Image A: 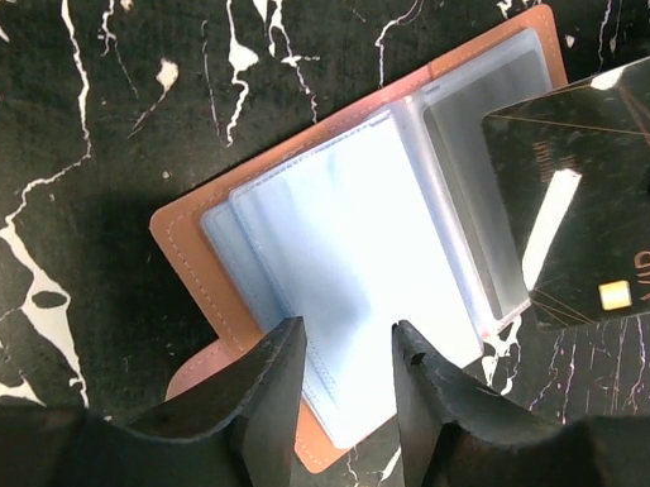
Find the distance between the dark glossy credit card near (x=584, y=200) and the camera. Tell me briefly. About 149 millimetres from the camera.
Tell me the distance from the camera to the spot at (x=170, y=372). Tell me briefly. About 145 millimetres.
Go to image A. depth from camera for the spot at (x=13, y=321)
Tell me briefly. About 126 millimetres.
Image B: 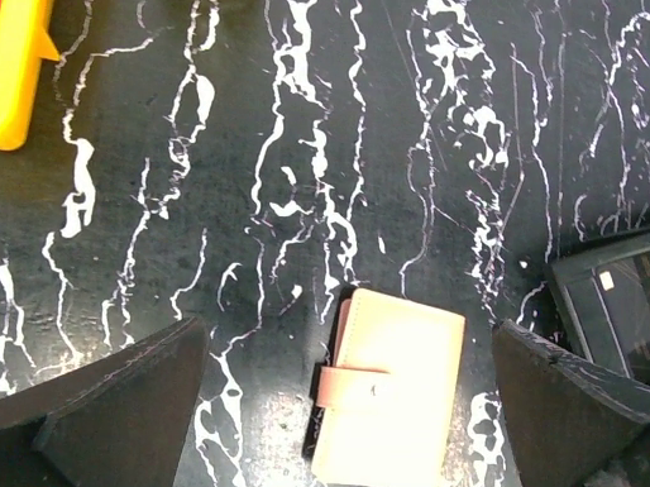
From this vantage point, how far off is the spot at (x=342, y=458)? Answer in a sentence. I'd say 265 millimetres.
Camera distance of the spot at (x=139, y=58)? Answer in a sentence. Its depth is about 281 millimetres.
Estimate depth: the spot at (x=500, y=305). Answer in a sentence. The spot at (x=500, y=305) sits about 316 millimetres away.
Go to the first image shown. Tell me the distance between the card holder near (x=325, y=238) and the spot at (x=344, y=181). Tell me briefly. roughly 18 millimetres
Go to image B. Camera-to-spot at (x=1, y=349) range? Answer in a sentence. I'd say 245 millimetres.
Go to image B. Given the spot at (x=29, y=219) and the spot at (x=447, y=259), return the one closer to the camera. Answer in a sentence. The spot at (x=29, y=219) sits closer.
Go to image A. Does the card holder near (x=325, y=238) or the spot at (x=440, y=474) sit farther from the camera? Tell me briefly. the card holder near (x=325, y=238)
